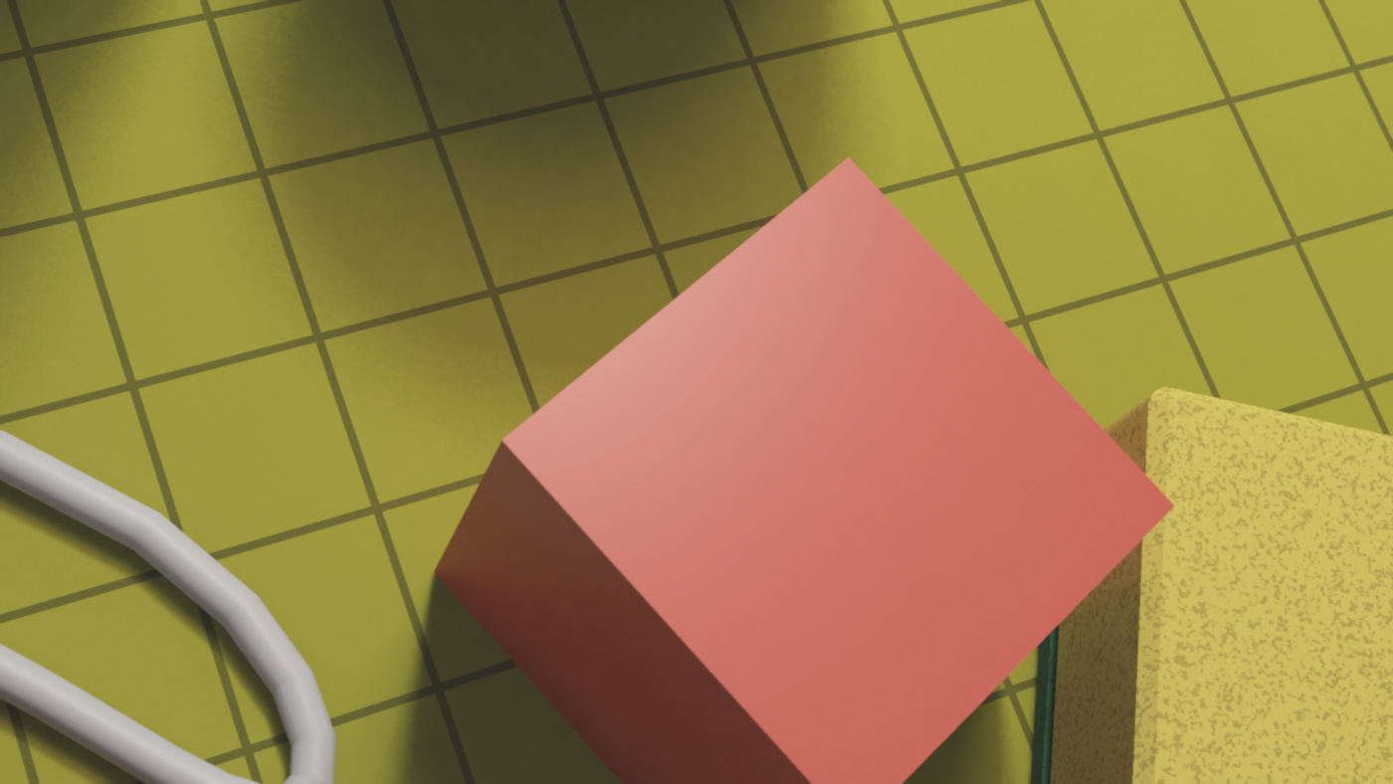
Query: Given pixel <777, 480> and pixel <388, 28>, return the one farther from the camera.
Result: Pixel <388, 28>.
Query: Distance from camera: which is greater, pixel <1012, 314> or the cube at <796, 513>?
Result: Pixel <1012, 314>.
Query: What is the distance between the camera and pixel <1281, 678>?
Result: About 26.4 cm.
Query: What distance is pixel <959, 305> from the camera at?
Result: About 24.6 cm.
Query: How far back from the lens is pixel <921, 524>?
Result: About 23.5 cm.
